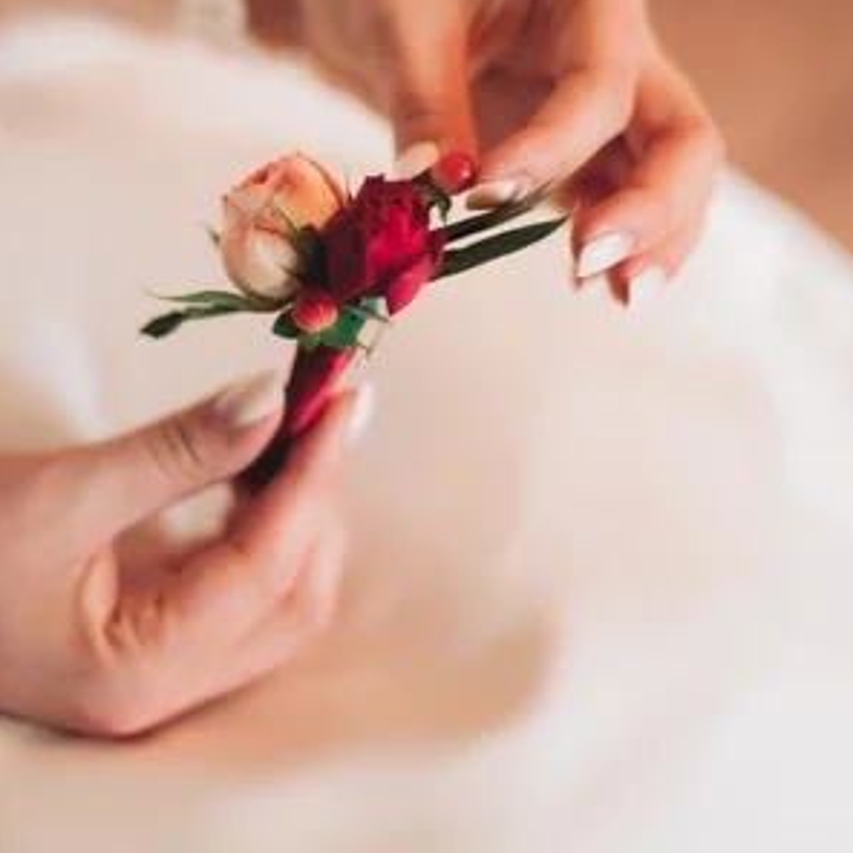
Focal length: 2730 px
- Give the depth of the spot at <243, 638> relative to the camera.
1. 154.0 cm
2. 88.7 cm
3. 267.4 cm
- 2
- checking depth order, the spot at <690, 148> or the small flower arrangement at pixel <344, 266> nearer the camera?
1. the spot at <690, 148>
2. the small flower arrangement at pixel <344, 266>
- 2
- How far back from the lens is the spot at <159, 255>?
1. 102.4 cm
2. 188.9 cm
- 1
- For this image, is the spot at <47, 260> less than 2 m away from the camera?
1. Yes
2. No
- 1
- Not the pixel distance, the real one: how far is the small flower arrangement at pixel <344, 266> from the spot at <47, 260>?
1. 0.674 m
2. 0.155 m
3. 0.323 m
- 3
